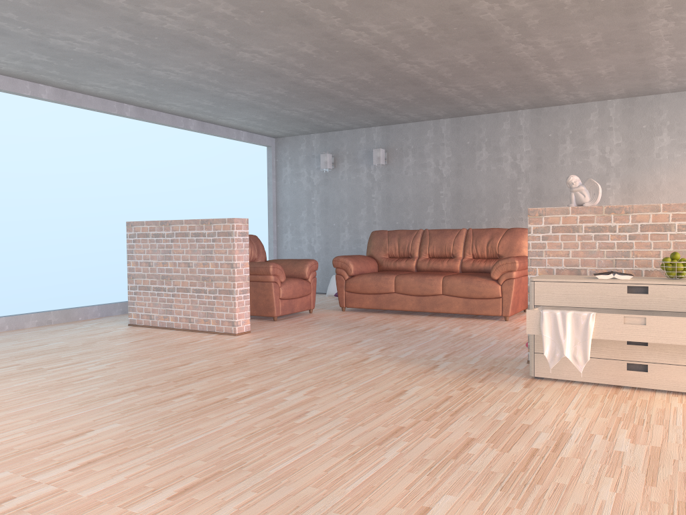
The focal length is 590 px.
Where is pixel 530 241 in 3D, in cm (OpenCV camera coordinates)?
(127, -11, 402)

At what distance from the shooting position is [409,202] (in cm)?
840

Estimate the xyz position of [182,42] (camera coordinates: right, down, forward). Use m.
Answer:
(-1.30, -1.75, 4.83)

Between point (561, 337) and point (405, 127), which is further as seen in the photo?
point (405, 127)

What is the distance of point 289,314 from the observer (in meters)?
6.45

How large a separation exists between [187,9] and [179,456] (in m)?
3.10

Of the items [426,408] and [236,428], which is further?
[426,408]

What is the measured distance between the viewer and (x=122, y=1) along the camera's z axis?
3.98m

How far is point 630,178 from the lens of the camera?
22.9ft

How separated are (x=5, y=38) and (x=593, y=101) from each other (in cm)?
619

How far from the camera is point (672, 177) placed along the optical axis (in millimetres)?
6776

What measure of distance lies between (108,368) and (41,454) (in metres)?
1.65

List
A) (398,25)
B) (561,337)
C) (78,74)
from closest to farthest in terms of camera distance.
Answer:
(561,337) → (398,25) → (78,74)

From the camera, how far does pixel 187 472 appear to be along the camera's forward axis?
2.23 meters

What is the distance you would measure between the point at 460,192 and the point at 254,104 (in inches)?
117

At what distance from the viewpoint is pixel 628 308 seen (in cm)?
332

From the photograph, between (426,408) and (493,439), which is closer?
(493,439)

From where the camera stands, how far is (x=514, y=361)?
4111 millimetres

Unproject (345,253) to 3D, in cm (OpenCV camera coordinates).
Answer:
(4, -7, 895)

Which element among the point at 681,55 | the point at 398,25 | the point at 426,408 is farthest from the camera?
the point at 681,55

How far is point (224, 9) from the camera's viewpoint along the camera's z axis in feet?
13.6

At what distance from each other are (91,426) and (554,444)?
208cm

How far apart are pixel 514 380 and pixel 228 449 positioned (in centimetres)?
188
